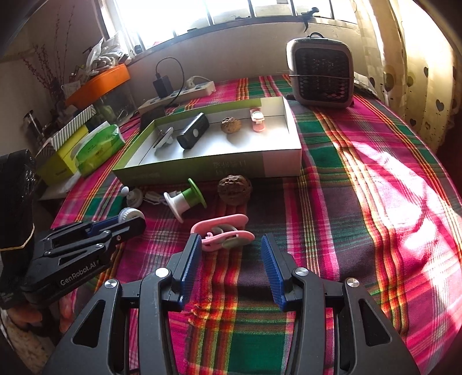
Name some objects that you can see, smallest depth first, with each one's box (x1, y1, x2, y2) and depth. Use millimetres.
1. pink plastic clip: [191, 214, 255, 252]; 141 mm
2. green and white box: [113, 97, 301, 186]; 156 mm
3. small space heater: [287, 33, 354, 108]; 208 mm
4. pink plastic clip: [250, 108, 265, 132]; 231 mm
5. black rectangular device: [176, 113, 209, 149]; 245 mm
6. green tissue pack: [72, 121, 125, 177]; 311 mm
7. white power strip: [138, 81, 216, 115]; 416 mm
8. black power adapter: [153, 73, 173, 99]; 435 mm

